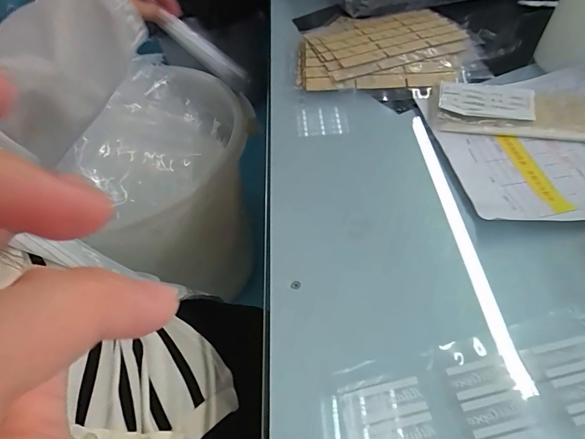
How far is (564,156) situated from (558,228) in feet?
0.34

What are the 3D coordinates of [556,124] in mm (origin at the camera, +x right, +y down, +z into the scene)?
(272, -98, 352)

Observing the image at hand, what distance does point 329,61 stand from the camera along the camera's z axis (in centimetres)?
44.6

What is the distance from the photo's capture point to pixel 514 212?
29.9cm

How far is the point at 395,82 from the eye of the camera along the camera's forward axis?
42.4cm

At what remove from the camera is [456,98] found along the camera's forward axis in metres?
0.38

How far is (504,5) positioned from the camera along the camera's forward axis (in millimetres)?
539

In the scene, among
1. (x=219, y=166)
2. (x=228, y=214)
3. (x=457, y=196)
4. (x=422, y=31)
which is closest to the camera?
(x=457, y=196)

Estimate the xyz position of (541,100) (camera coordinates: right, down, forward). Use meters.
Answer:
(0.269, -0.128, 0.371)

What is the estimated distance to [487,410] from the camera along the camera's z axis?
0.21 m

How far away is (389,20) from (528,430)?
1.643 ft

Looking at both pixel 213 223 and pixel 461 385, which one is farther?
pixel 213 223

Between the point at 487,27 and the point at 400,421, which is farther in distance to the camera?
the point at 487,27

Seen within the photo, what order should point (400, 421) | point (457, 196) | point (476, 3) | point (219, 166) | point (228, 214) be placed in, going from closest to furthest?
1. point (400, 421)
2. point (457, 196)
3. point (476, 3)
4. point (219, 166)
5. point (228, 214)

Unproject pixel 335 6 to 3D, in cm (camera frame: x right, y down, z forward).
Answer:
(7.1, -35.0, 58.1)

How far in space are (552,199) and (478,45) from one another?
0.822 ft

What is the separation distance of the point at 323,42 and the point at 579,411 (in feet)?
1.50

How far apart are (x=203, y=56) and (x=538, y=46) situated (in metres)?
0.45

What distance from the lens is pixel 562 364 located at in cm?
22.5

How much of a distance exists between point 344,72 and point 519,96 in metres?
0.20

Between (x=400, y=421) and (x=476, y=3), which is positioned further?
(x=476, y=3)

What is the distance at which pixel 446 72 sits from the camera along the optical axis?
424 millimetres

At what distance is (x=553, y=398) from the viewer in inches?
8.44
